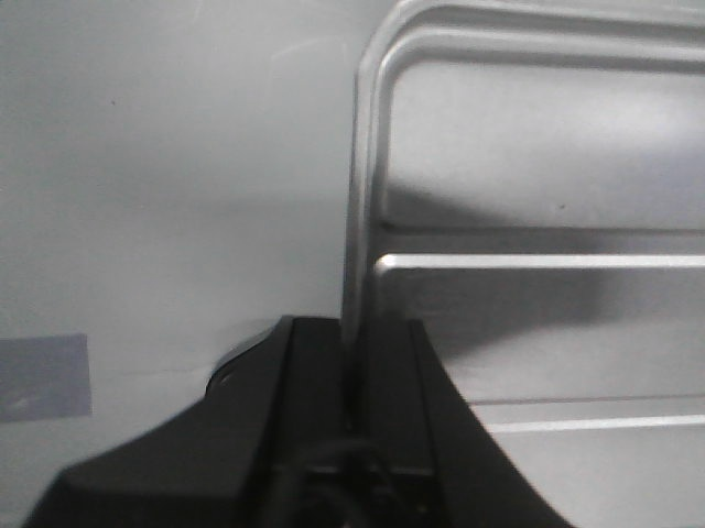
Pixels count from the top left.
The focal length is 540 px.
the point at x=588, y=252 distance to camera (centimetres) ... 13.8
depth reading for the point at x=324, y=396 (centimetres) ... 9.5
estimated 3D distance, the point at x=506, y=484 to the point at x=324, y=396 (centimetres) ... 3.4
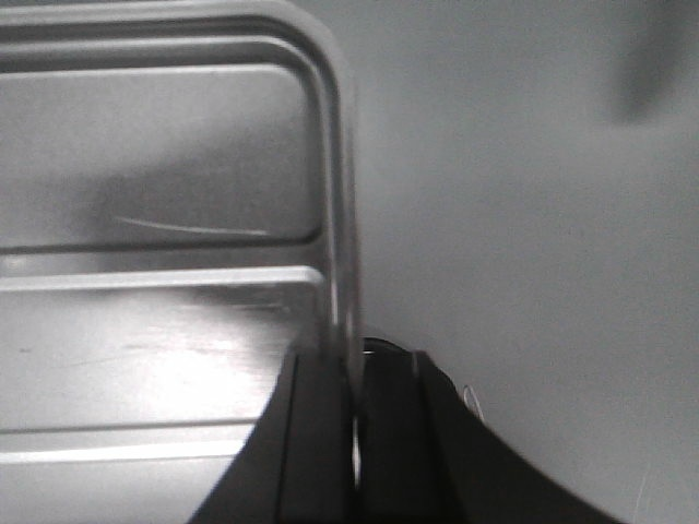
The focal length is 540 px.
the point at x=107, y=286 distance to camera (centimetres) ... 13.0
depth reading for the point at x=309, y=163 (centimetres) ... 12.2
estimated 3D distance, the point at x=540, y=338 to the point at x=433, y=491 (centimetres) ... 100.4
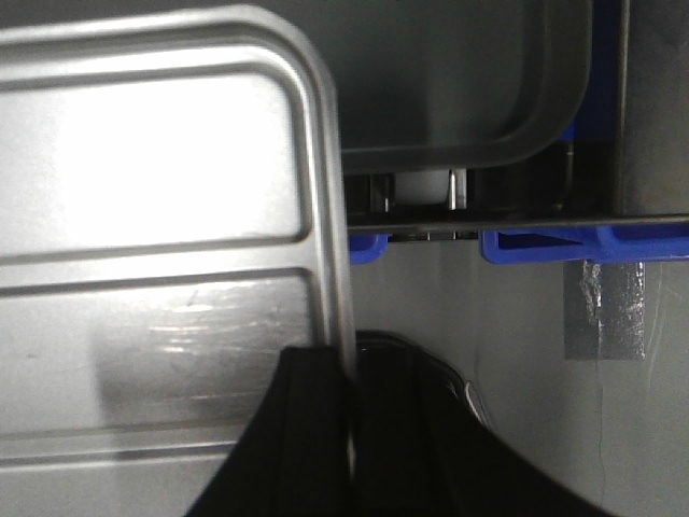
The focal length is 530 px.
the point at x=651, y=387 distance to camera (centimetres) ... 90.7
depth reading for the point at x=84, y=355 (centimetres) ... 13.1
estimated 3D distance, the point at x=84, y=355 to the point at x=124, y=431 (centimetres) ... 2.2
